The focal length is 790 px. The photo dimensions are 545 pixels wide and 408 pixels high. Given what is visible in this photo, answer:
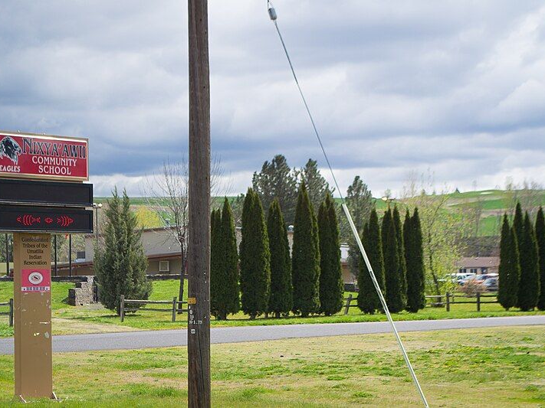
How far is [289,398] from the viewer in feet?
45.8

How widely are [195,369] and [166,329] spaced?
67.2ft

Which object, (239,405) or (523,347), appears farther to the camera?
(523,347)

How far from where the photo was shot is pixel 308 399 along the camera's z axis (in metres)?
14.0

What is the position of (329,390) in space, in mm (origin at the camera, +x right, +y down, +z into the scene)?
(1085, 3532, 14907)

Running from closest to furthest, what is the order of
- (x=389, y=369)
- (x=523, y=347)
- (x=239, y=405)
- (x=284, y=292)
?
(x=239, y=405) < (x=389, y=369) < (x=523, y=347) < (x=284, y=292)

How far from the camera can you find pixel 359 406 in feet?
43.6

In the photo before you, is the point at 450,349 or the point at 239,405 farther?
the point at 450,349

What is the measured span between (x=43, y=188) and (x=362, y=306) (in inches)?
1119

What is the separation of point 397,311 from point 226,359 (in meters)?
22.3

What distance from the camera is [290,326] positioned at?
3106 centimetres

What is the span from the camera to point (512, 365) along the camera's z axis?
18.0m

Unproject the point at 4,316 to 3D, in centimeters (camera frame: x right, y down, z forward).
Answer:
(-1236, 519, 3617)

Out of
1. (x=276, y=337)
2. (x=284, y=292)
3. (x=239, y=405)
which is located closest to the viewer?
(x=239, y=405)

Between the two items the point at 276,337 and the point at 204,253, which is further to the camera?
the point at 276,337

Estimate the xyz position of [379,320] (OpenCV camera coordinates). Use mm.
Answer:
(4707, 5111, 34664)

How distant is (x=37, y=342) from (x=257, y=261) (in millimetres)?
24027

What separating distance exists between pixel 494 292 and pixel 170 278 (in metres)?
26.5

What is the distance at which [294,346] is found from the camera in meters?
23.1

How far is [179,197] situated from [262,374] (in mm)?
32556

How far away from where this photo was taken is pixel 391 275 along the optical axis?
135ft

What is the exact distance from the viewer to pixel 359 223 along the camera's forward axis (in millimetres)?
79820

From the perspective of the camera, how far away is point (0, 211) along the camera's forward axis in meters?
13.0
